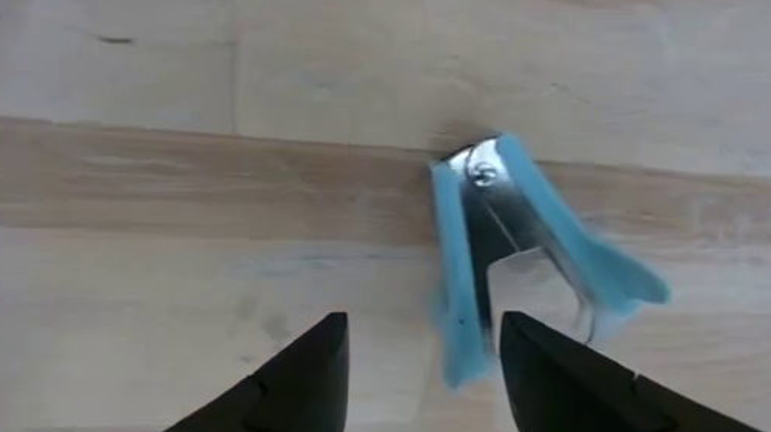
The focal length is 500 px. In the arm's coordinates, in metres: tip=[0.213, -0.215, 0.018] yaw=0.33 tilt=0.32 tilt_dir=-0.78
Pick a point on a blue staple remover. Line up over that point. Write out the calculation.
Blue staple remover: at (519, 252)
Going straight down, the gripper lands at: (403, 263)
Error right in the picture ≈ 0.025 m
Error up in the picture ≈ 0.011 m
Picture right, in the arm's axes = (cos(yaw), sin(yaw)) = (cos(0.33), sin(0.33)) = (0.946, 0.324)
Picture up, in the arm's axes = (-sin(yaw), cos(yaw)) = (-0.324, 0.946)
Move = error right · picture right + error up · picture up = 0.025 · (0.946, 0.324) + 0.011 · (-0.324, 0.946) = (0.020, 0.019) m
Target = tip + move = (0.213, -0.215) + (0.020, 0.019) = (0.233, -0.196) m
Length of the move = √(0.020² + 0.019²) = 0.028 m
Lined up already (within 0.02 m)? 0.028 ≥ 0.02, so no
